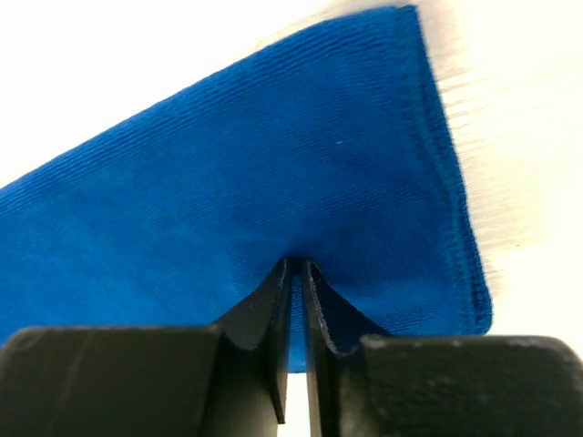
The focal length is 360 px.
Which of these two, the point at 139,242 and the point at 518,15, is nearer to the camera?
the point at 518,15

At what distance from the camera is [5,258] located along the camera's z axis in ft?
0.555

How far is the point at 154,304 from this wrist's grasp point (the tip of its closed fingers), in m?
0.074

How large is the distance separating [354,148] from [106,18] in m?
0.088

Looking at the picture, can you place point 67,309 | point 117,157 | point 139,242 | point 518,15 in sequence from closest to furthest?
point 518,15 → point 117,157 → point 139,242 → point 67,309

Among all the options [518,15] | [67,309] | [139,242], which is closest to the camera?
[518,15]

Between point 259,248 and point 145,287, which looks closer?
point 259,248

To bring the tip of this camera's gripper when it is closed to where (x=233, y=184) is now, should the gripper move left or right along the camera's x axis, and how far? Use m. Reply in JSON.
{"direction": "left", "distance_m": 0.021}

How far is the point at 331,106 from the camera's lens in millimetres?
105

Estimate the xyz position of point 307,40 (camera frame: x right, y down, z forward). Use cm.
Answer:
(0.2, -4.9, 9.6)

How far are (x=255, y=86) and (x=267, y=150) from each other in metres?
0.021

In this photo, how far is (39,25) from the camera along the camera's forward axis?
11.6 centimetres

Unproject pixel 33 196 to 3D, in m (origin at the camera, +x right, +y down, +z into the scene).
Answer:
(-0.107, -0.011, 0.142)

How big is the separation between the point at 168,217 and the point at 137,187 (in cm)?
1.6

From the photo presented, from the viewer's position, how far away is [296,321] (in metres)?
0.159

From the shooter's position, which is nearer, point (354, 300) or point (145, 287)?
point (354, 300)

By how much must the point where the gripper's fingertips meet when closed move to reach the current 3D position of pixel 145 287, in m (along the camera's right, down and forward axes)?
(-0.069, 0.011, 0.015)

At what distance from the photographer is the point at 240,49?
0.110 metres

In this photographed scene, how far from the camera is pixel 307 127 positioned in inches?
4.32

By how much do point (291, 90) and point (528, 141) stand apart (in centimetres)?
7.6

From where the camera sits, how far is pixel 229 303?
0.095m

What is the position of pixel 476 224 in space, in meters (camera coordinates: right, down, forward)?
(0.065, 0.000, 0.129)

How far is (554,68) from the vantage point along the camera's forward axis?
0.099 metres

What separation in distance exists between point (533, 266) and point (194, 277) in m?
0.137

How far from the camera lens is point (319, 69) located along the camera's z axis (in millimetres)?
99

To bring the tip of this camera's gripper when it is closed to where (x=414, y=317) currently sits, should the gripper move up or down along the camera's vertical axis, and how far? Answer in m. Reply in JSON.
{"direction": "down", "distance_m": 0.021}
